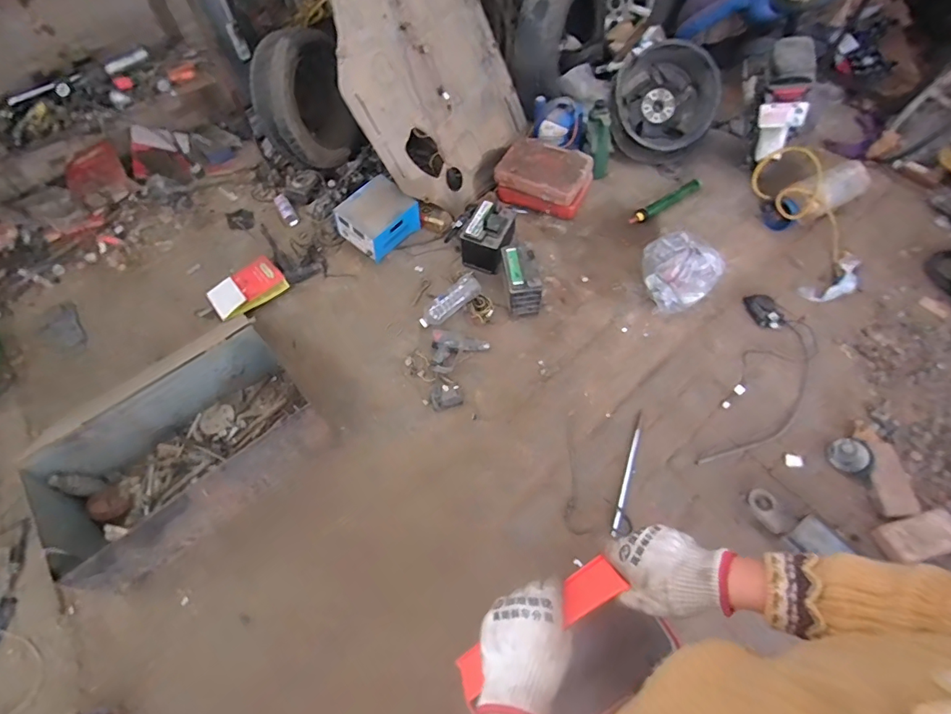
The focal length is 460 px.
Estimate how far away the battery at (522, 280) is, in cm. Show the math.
Opposite edges: (514, 245), (529, 315)
True size ~ 27.6 cm
Apparent size = sqrt((529 - 514)**2 + (315 - 245)**2) = 72 px
Distance from the camera = focal length * true size / apparent size = 460 * 27.6 / 72 = 176.3 cm
